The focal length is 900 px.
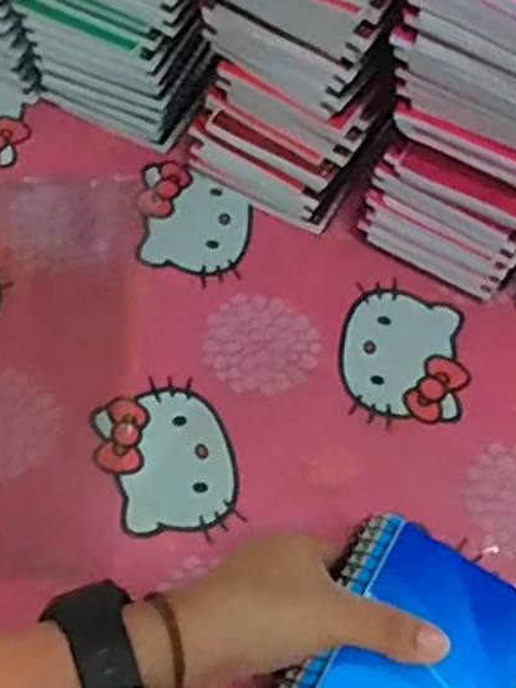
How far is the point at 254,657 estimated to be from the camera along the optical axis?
0.362m

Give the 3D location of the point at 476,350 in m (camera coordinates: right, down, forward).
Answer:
(0.127, 0.004, 0.523)

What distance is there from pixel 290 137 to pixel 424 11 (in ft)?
0.439

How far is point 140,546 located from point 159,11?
0.282m

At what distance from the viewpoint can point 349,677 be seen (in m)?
0.375

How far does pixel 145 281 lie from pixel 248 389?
9.4 cm

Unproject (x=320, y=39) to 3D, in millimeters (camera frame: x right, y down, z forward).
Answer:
(31, -148, 446)

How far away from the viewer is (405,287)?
0.542m

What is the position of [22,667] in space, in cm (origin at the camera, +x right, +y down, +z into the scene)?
(-8.7, 11.9, 33.2)

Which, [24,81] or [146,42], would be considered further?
[24,81]

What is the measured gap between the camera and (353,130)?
499 millimetres

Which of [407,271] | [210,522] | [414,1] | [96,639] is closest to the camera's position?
[96,639]

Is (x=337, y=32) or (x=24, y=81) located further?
(x=24, y=81)

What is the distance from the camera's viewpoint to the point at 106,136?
0.589m

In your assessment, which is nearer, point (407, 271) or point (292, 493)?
point (292, 493)

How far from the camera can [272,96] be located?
504mm

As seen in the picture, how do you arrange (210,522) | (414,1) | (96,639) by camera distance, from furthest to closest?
(210,522)
(414,1)
(96,639)

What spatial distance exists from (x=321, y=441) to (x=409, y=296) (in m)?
0.108

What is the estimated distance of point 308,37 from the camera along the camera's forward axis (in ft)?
1.482

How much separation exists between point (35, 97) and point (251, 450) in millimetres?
283

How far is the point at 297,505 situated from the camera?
0.482 metres

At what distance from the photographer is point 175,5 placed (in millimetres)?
482

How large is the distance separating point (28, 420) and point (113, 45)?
219 millimetres
